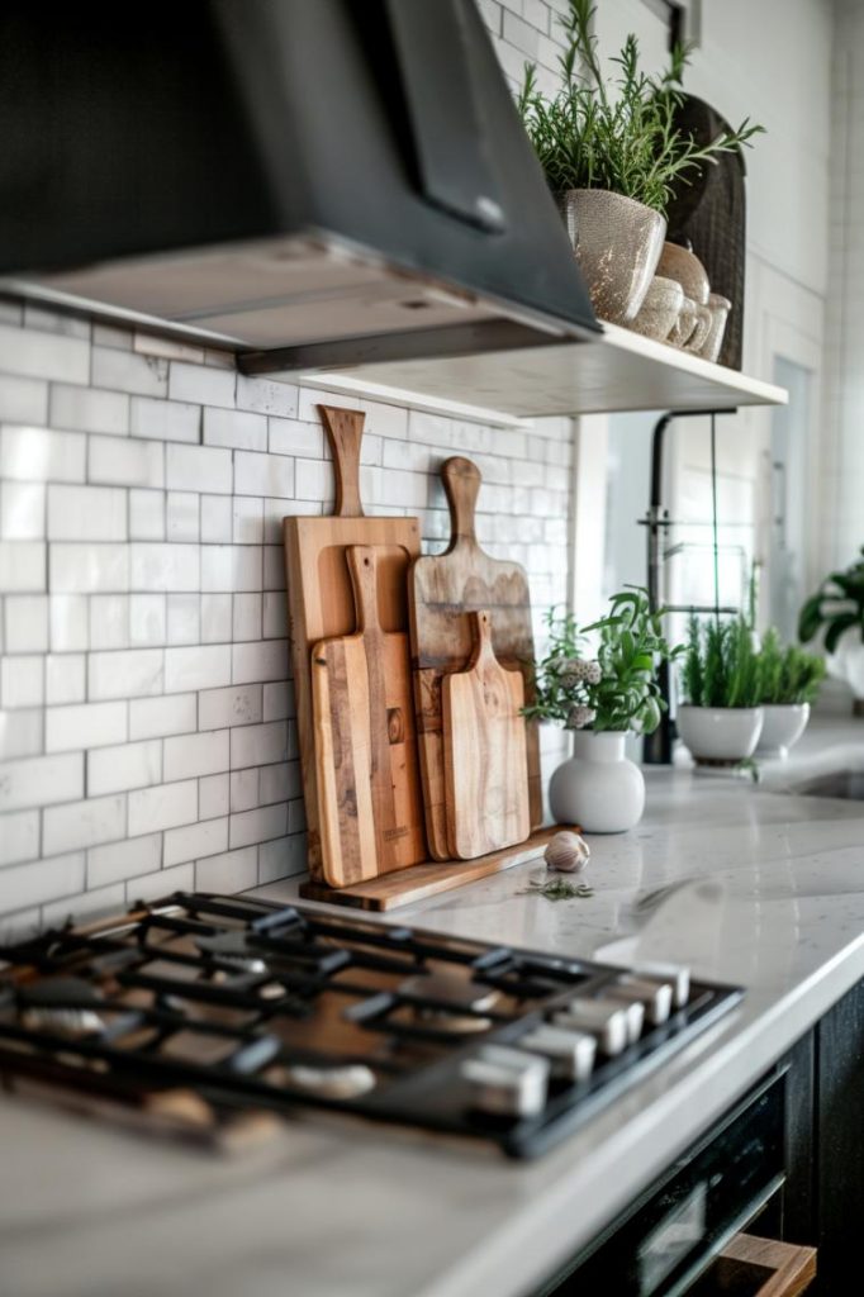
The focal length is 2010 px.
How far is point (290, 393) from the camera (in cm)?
226.4
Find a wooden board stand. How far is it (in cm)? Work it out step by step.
Location: (430, 875)
Opposite edges: (305, 899), (573, 826)
Size in pixels = √((573 − 305)² + (899 − 826)²) = 278 px
Real size ≈ 31.0 cm
Distance from the camera = focal length × real size / size in pixels = 2010 × 31.0 / 278 = 224.1 cm
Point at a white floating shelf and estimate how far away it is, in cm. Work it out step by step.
Location: (560, 379)
Opposite edges: (304, 375), (787, 394)
Size in pixels = √((787 − 304)² + (394 − 375)²) = 483 px
Real size ≈ 56.9 cm
Distance from the camera = focal length × real size / size in pixels = 2010 × 56.9 / 483 = 236.8 cm
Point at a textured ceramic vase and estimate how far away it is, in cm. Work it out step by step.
Location: (613, 248)
Opposite edges: (597, 190), (632, 318)
Size in pixels = √((632 − 597)² + (318 − 190)²) = 133 px
Real size ≈ 15.2 cm
Distance from the camera = focal length × real size / size in pixels = 2010 × 15.2 / 133 = 229.7 cm
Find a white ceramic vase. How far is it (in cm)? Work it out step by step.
Location: (598, 785)
Opposite edges: (590, 731), (603, 831)
Size in pixels = √((603 − 590)² + (831 − 731)²) = 101 px
Real size ≈ 12.9 cm
Distance from the camera = focal length × real size / size in pixels = 2010 × 12.9 / 101 = 256.7 cm
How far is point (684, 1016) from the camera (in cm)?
181.2
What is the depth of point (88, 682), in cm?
203.5
